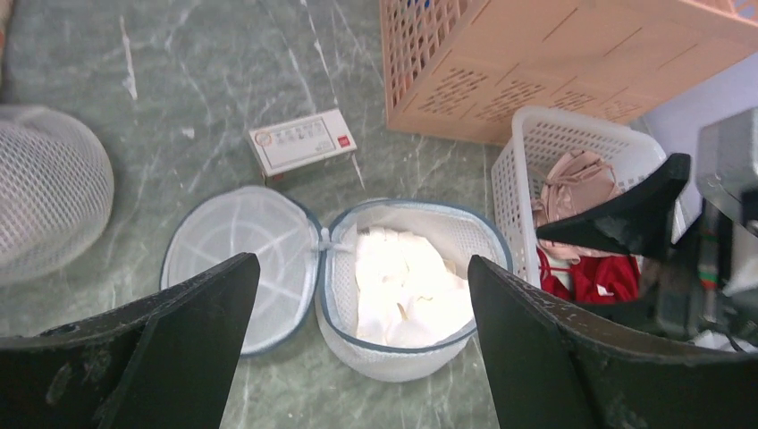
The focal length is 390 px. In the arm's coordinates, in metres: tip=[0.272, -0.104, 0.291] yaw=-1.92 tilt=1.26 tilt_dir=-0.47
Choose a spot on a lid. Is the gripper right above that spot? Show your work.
Lid: at (251, 221)
Going straight down, the gripper lands at: (288, 314)
Gap right in the image ≈ -0.042 m
Gap up in the image ≈ 0.085 m
Image right, in the arm's axes = (cos(yaw), sin(yaw)) = (cos(-1.92), sin(-1.92)) = (-0.342, -0.940)
Image up, in the arm's axes = (-sin(yaw), cos(yaw)) = (0.940, -0.342)
Move = gap right × image right + gap up × image up = -0.042 × (-0.342, -0.940) + 0.085 × (0.940, -0.342) = (0.094, 0.010) m
Target = tip + move = (0.272, -0.104) + (0.094, 0.010) = (0.366, -0.094) m
Length of the move = √(0.094² + 0.010²) = 0.095 m
Lined up (within 0.02 m)? 0.095 ≥ 0.02, so no
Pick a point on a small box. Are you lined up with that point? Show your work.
Small box: at (293, 143)
Going straight down, the gripper lands at: (288, 314)
Gap right in the image ≈ -0.009 m
Gap up in the image ≈ 0.184 m
Image right, in the arm's axes = (cos(yaw), sin(yaw)) = (cos(-1.92), sin(-1.92)) = (-0.342, -0.940)
Image up, in the arm's axes = (-sin(yaw), cos(yaw)) = (0.940, -0.342)
Move = gap right × image right + gap up × image up = -0.009 × (-0.342, -0.940) + 0.184 × (0.940, -0.342) = (0.176, -0.054) m
Target = tip + move = (0.272, -0.104) + (0.176, -0.054) = (0.448, -0.158) m
Length of the move = √(0.176² + (-0.054)²) = 0.184 m
Lined up (within 0.02 m)? 0.184 ≥ 0.02, so no
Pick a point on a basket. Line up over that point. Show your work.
Basket: at (591, 57)
Going straight down, the gripper lands at: (288, 314)
Gap right in the image ≈ 0.266 m
Gap up in the image ≈ 0.255 m
Image right, in the arm's axes = (cos(yaw), sin(yaw)) = (cos(-1.92), sin(-1.92)) = (-0.342, -0.940)
Image up, in the arm's axes = (-sin(yaw), cos(yaw)) = (0.940, -0.342)
Move = gap right × image right + gap up × image up = 0.266 × (-0.342, -0.940) + 0.255 × (0.940, -0.342) = (0.149, -0.337) m
Target = tip + move = (0.272, -0.104) + (0.149, -0.337) = (0.421, -0.441) m
Length of the move = √(0.149² + (-0.337)²) = 0.368 m
Lined up already (within 0.02 m)? 0.368 ≥ 0.02, so no
